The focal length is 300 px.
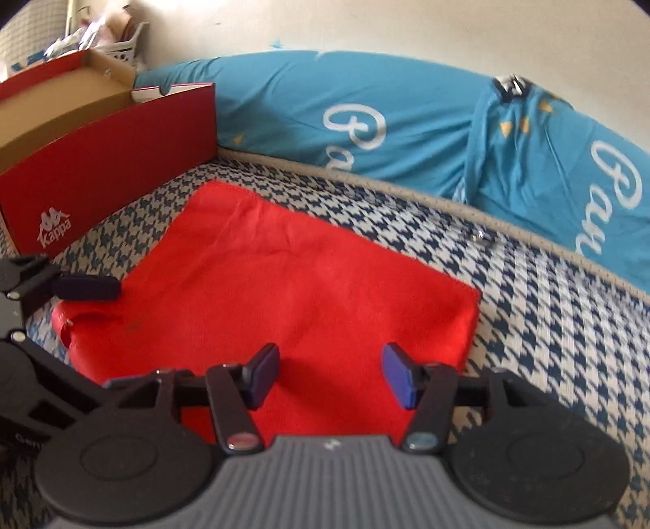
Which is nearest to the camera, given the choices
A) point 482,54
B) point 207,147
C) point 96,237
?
point 96,237

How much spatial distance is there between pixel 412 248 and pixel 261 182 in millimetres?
204

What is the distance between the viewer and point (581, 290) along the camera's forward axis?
0.22m

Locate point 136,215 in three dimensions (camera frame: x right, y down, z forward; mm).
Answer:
(-221, -73, 282)

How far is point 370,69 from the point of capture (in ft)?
0.99

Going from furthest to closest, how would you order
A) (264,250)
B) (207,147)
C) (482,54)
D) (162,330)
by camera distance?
(207,147) > (482,54) > (264,250) > (162,330)

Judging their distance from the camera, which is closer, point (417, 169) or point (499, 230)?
point (499, 230)

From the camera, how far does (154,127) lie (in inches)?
11.30

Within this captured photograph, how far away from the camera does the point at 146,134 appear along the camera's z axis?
0.28m

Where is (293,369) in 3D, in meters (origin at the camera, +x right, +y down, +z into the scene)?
(-0.019, 0.044, 0.143)

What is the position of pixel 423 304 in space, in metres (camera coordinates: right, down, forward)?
(0.051, 0.014, 0.165)

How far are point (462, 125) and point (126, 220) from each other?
1.246ft

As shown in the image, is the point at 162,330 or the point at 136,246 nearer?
the point at 162,330

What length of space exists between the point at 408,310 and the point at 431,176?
0.679ft

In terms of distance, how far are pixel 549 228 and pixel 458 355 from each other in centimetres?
22.2

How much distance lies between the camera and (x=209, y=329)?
0.17 metres

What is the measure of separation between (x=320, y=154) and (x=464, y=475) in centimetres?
37.3

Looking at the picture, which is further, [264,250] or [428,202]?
[428,202]

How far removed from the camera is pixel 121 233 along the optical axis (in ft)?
0.84

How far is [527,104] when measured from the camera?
0.752 ft

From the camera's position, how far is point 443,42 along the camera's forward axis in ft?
0.96

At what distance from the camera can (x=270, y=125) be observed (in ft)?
1.23

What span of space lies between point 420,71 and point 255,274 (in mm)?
297
